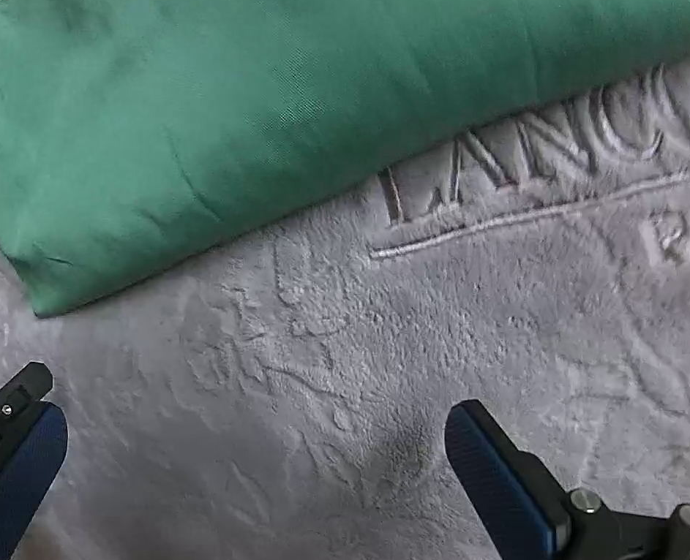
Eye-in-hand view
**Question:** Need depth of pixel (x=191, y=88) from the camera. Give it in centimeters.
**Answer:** 14.0 centimeters

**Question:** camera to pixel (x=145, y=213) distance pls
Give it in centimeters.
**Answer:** 16.1 centimeters

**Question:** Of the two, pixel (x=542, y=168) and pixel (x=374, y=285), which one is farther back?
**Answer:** pixel (x=374, y=285)

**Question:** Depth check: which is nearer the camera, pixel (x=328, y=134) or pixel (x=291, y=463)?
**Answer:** pixel (x=328, y=134)

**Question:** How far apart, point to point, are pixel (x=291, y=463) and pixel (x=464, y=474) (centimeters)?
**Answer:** 8.2 centimeters

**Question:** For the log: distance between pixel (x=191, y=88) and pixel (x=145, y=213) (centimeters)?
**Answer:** 5.3 centimeters

